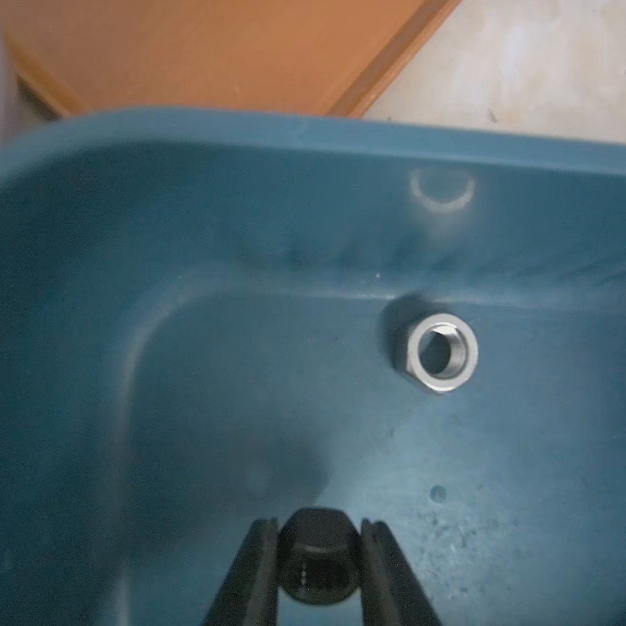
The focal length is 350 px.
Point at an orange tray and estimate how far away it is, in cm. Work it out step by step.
Position in the image: (312, 57)
Opposite edges: (12, 58), (410, 58)
Size in pixels = 410 − 12 = 398 px
Physical size ≈ 12.9 cm
Distance from the camera = focal length × physical size / size in pixels = 350 × 12.9 / 398 = 11.3 cm
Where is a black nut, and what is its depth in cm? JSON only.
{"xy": [319, 538], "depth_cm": 8.2}
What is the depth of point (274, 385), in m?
0.114
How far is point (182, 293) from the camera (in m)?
0.111
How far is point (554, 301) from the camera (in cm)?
12.3
